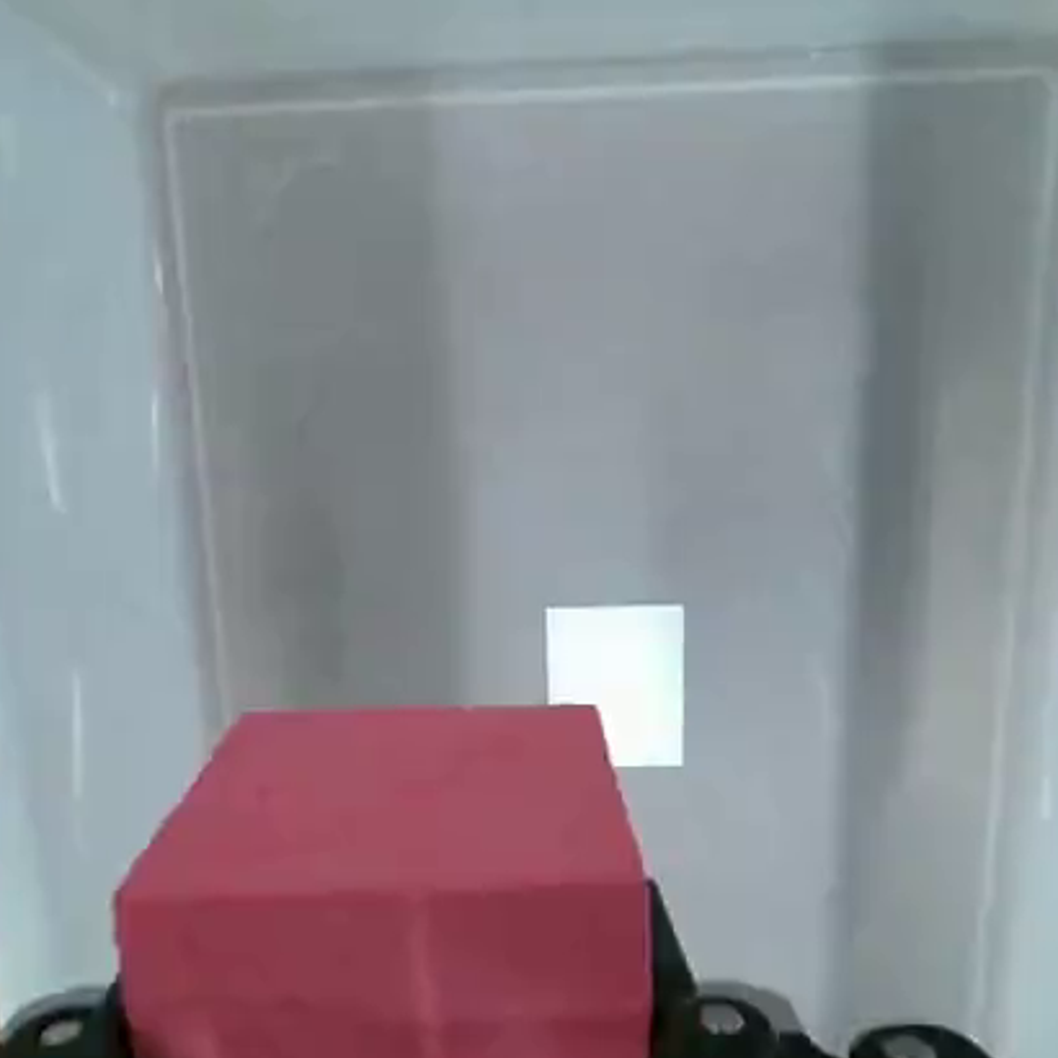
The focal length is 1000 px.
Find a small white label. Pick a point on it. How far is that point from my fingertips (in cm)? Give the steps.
Where the fingertips would meet: pixel (426, 914), depth ~ 15.6 cm
Small white label: pixel (612, 656), depth ~ 25.8 cm
Forward = object depth - fingertip depth = 25.8 - 15.6 = 10.2 cm
Right of the fingertips ~ 4.3 cm
Down from the fingertips ~ -3.1 cm
Distance = sqrt(forward**2 + right**2 + down**2) = sqrt(10.2**2 + 4.3**2 + (-3.1)**2) = 11.5 cm
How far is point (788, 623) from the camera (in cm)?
25.4
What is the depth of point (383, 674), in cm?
26.2
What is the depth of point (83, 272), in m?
0.213
